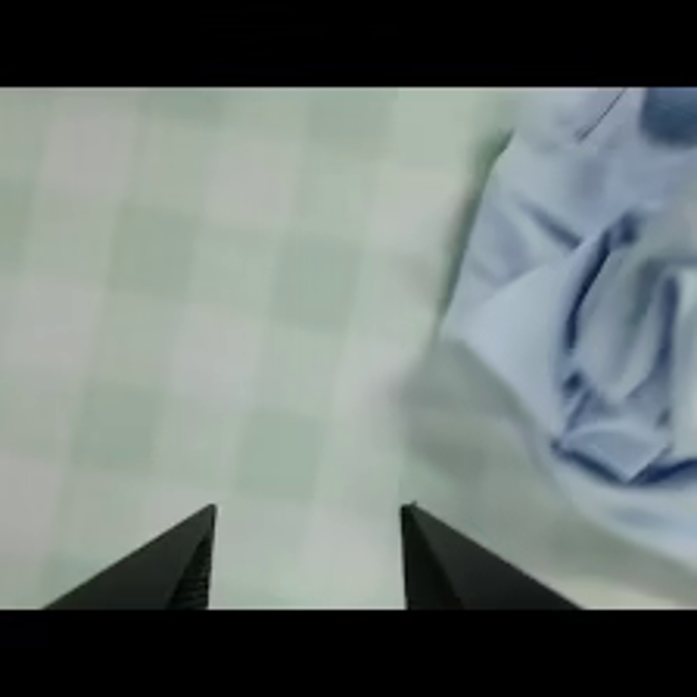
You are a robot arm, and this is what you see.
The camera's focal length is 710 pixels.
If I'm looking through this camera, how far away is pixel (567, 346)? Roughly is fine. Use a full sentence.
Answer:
Pixel (567, 346) sits 34 centimetres from the camera.
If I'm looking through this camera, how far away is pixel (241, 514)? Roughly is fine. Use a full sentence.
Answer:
Pixel (241, 514) sits 33 centimetres from the camera.
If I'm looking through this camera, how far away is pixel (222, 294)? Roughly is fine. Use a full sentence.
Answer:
Pixel (222, 294) sits 34 centimetres from the camera.
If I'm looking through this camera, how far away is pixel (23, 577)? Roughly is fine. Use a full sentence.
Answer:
Pixel (23, 577) sits 33 centimetres from the camera.
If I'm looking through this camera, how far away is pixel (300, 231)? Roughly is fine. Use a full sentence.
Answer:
Pixel (300, 231) sits 34 centimetres from the camera.
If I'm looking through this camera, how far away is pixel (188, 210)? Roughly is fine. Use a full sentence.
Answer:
Pixel (188, 210) sits 34 centimetres from the camera.
